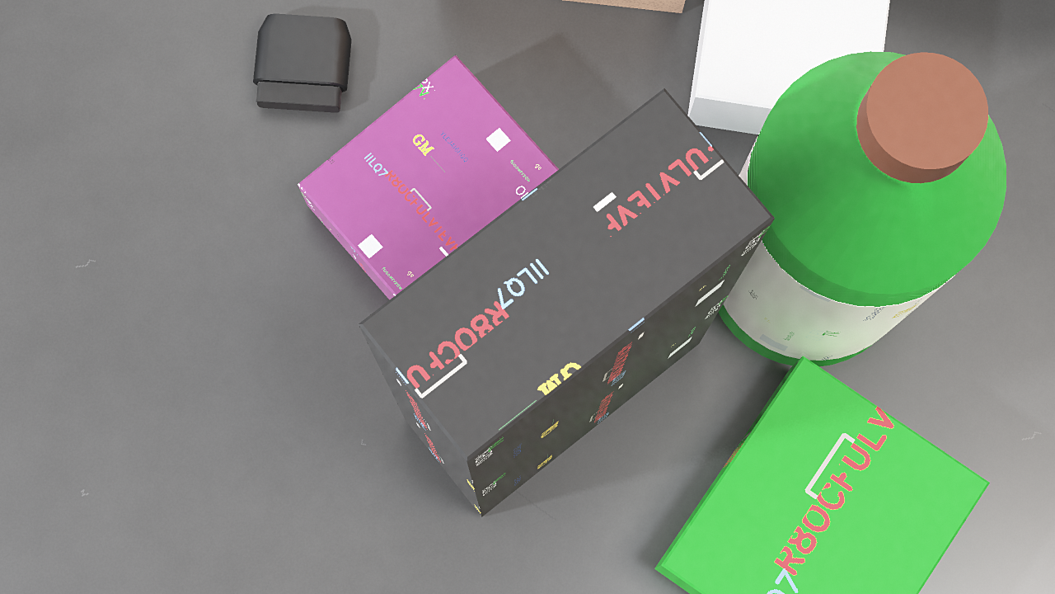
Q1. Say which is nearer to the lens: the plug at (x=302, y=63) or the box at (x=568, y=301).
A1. the box

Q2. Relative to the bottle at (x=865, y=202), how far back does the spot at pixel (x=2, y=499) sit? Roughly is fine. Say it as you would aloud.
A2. thirteen centimetres

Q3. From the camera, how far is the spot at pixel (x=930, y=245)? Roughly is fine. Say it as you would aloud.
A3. forty-six centimetres

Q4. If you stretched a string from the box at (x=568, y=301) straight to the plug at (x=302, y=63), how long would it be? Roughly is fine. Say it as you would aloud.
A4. twenty-two centimetres

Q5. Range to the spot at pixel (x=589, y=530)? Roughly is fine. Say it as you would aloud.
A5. fifty-eight centimetres

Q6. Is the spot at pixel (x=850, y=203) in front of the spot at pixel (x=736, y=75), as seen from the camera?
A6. yep

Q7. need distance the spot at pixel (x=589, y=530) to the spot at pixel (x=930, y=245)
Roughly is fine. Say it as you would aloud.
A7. eighteen centimetres

